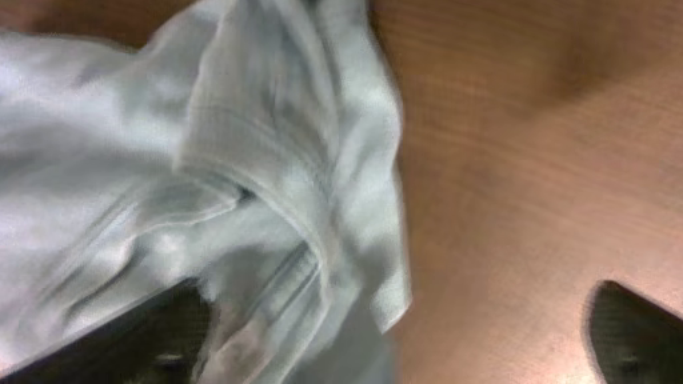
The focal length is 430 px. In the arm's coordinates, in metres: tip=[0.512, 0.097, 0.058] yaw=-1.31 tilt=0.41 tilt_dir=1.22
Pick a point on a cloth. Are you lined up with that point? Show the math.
Cloth: pixel (176, 203)
Where the gripper would land: (459, 207)
Error right in the picture ≈ -0.083 m
Error up in the picture ≈ 0.006 m
Picture right, in the arm's axes = (cos(yaw), sin(yaw)) = (cos(-1.31), sin(-1.31)) = (0.258, -0.966)
Picture up, in the arm's axes = (-sin(yaw), cos(yaw)) = (0.966, 0.258)
Move = error right × picture right + error up × picture up = -0.083 × (0.258, -0.966) + 0.006 × (0.966, 0.258) = (-0.016, 0.082) m
New position = tip + move = (0.512, 0.097) + (-0.016, 0.082) = (0.496, 0.179) m
Length of the move = √((-0.016)² + 0.082²) = 0.084 m
Lined up (within 0.02 m)? 0.084 ≥ 0.02, so no
